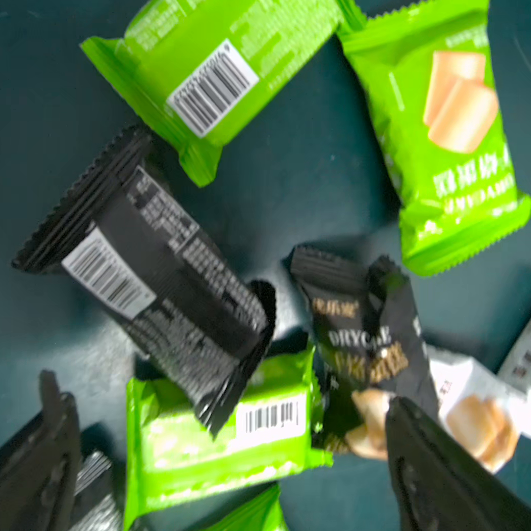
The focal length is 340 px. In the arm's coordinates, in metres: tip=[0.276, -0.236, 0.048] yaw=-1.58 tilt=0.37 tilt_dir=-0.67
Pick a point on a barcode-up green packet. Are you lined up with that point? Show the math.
Barcode-up green packet: pixel (227, 433)
Going straight down, the gripper lands at: (225, 387)
Error right in the image ≈ 0.002 m
Error up in the image ≈ -0.023 m
Image right, in the arm's axes = (cos(yaw), sin(yaw)) = (cos(-1.58), sin(-1.58)) = (-0.009, -1.000)
Image up, in the arm's axes = (-sin(yaw), cos(yaw)) = (1.000, -0.009)
Move = error right × image right + error up × image up = 0.002 × (-0.009, -1.000) + (-0.023) × (1.000, -0.009) = (-0.023, -0.002) m
Goal = tip + move = (0.276, -0.236) + (-0.023, -0.002) = (0.253, -0.238) m
Length of the move = √((-0.023)² + (-0.002)²) = 0.023 m
Lined up (within 0.02 m)? 0.023 ≥ 0.02, so no
